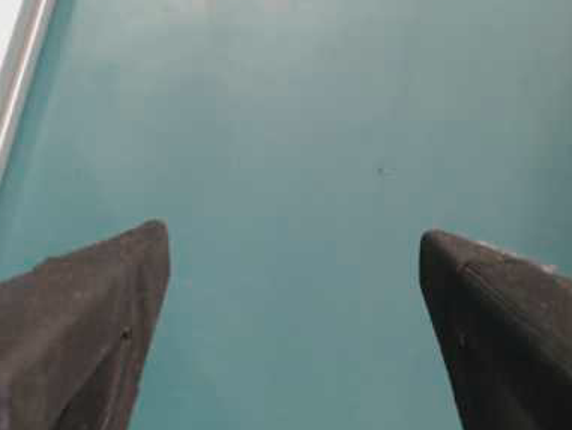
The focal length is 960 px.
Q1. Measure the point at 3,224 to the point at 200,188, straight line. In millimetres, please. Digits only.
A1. 61

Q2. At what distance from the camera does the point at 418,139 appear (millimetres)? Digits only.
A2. 312

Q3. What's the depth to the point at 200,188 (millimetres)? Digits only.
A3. 300

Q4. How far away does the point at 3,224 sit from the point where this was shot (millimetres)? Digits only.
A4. 290

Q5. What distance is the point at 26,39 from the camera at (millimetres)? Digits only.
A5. 303

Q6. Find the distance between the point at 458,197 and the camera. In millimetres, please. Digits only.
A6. 303

